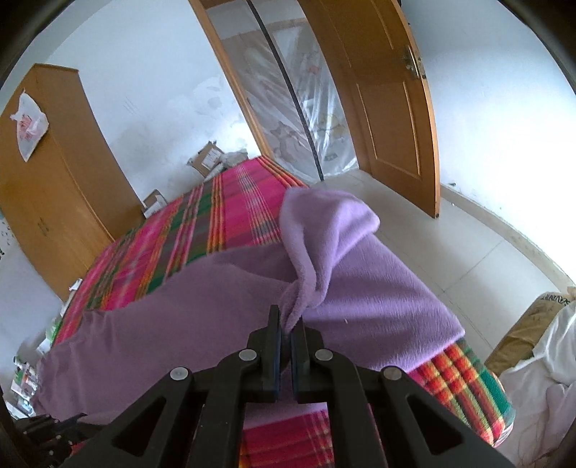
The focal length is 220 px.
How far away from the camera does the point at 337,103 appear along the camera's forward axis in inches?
63.29

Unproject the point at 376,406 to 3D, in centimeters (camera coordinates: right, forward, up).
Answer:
(3.2, 6.0, -5.5)

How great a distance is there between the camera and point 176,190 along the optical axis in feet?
4.670

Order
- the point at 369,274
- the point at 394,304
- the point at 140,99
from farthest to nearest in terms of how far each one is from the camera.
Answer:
the point at 140,99
the point at 369,274
the point at 394,304

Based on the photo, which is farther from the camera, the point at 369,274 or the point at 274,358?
the point at 369,274

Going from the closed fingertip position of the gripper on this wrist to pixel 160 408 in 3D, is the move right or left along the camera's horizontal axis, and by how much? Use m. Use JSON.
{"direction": "left", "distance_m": 0.044}

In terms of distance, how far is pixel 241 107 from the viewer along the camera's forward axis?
1225mm

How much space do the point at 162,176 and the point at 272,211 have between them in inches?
56.10

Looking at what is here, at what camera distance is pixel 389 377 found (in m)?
0.063

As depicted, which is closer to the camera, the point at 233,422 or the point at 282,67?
the point at 233,422

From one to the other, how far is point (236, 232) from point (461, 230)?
128.3 centimetres

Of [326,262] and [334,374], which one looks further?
[326,262]

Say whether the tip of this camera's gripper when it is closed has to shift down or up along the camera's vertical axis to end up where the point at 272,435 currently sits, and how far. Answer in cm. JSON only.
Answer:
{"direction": "down", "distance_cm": 7.5}

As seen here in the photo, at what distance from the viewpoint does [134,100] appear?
95.9cm

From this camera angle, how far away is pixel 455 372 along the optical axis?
88 mm

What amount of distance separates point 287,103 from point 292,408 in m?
1.935

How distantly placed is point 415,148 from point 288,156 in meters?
1.080

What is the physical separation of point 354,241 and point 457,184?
56.44 inches

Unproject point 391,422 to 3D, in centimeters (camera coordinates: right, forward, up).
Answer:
(3.2, 4.7, -5.2)

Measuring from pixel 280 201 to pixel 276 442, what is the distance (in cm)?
30.3

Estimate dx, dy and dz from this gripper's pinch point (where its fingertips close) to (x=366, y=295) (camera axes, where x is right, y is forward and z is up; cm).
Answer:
(5.5, 1.7, 0.7)

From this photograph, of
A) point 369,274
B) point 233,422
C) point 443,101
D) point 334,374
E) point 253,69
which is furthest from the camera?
point 253,69

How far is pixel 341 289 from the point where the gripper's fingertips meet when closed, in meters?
0.049

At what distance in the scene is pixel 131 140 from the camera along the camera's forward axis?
1.116m

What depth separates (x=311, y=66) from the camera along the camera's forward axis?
1361mm

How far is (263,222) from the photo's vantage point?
0.993ft

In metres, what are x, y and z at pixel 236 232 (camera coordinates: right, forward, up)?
(-0.071, 0.308, 0.029)
